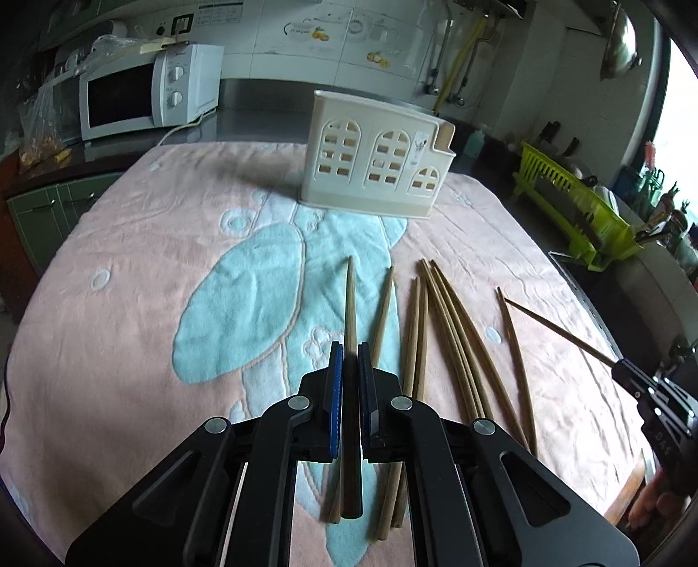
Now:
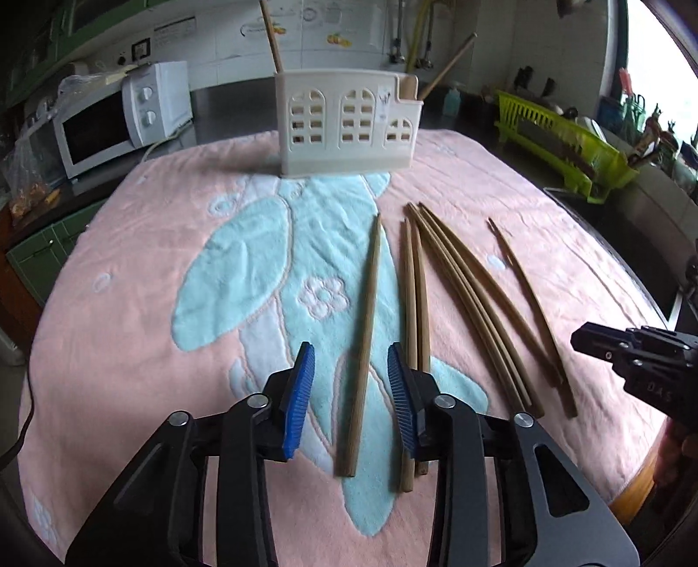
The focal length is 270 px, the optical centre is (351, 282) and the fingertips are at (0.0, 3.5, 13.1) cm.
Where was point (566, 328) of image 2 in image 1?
[544, 407]
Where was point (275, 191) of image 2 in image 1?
[291, 218]
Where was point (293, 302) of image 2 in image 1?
[298, 352]
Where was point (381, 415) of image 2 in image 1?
[368, 474]
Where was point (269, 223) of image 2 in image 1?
[282, 256]
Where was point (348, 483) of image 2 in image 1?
[331, 528]
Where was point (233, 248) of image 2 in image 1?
[243, 278]
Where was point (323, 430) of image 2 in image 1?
[314, 480]
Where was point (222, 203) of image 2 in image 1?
[235, 220]
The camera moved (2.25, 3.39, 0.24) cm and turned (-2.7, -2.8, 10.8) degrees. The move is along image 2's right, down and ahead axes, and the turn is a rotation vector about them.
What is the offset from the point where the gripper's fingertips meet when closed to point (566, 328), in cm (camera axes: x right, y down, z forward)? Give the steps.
Same point in image 1: (544, 407)
Lens distortion: too large to triangulate
Depth ≈ 18.8 cm
Right of the camera ≈ 19.8 cm
Down from the camera ≈ 4.3 cm
Offset = (right, down, depth) - fingertips = (19.8, 4.3, 18.8) - (0.0, 3.5, 13.1) = (19.8, 0.8, 5.7) cm
Is that point where the fingertips would close? no
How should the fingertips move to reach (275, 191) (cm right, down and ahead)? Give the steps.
Same point in image 1: (291, 218)
Lens distortion: too large to triangulate
Depth ≈ 30.5 cm
Right of the camera ≈ -9.3 cm
Down from the camera ≈ -11.0 cm
Offset = (right, down, depth) - fingertips = (-9.3, -11.0, 30.5) - (0.0, 3.5, 13.1) = (-9.3, -14.5, 17.4) cm
Is that point where the fingertips would close? no
